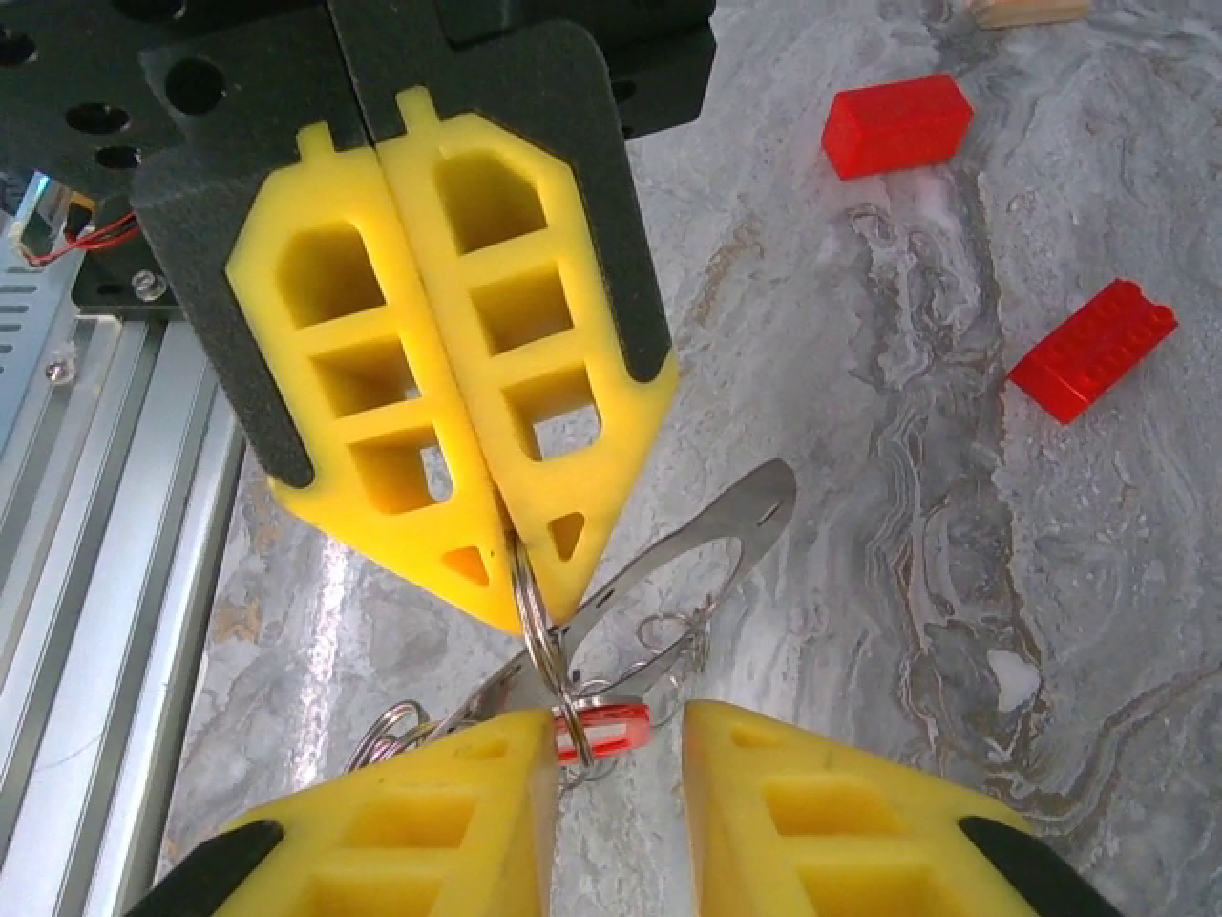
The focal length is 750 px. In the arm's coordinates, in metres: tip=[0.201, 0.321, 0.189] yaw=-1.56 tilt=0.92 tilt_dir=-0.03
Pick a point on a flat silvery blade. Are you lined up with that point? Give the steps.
Flat silvery blade: at (726, 532)
Where the gripper would land if lowered straight down: (594, 806)
Error right in the image ≈ 0.051 m
Error up in the image ≈ 0.093 m
Image right, in the arm's axes = (cos(yaw), sin(yaw)) = (cos(-1.56), sin(-1.56)) = (0.011, -1.000)
Image up, in the arm's axes = (-sin(yaw), cos(yaw)) = (1.000, 0.011)
Move = error right * image right + error up * image up = 0.051 * (0.011, -1.000) + 0.093 * (1.000, 0.011) = (0.094, -0.050) m
Target = tip + move = (0.201, 0.321) + (0.094, -0.050) = (0.295, 0.271) m
Length of the move = sqrt(0.094^2 + (-0.050)^2) = 0.106 m
Lined up (within 0.02 m)? 0.106 >= 0.02, so no
